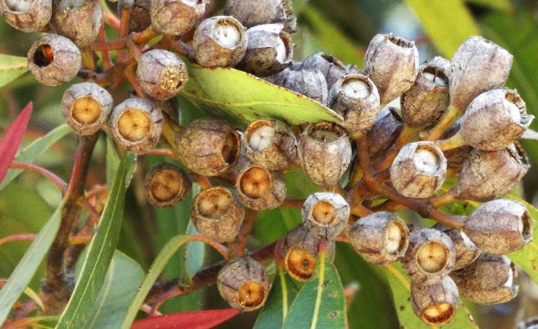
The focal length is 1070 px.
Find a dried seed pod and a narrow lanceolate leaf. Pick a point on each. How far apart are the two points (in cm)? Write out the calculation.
Dried seed pod: at (477, 70), depth ≈ 24.8 cm
Narrow lanceolate leaf: at (249, 98), depth ≈ 24.6 cm
Gap across the image ≈ 5.3 cm
Depth gap = 24.8 - 24.6 = 0.2 cm
Total distance = √(gap across the image² + depth gap²) = √(5.3² + 0.2²) = 5.3 cm
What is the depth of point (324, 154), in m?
0.24
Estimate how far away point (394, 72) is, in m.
0.25
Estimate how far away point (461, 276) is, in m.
0.27
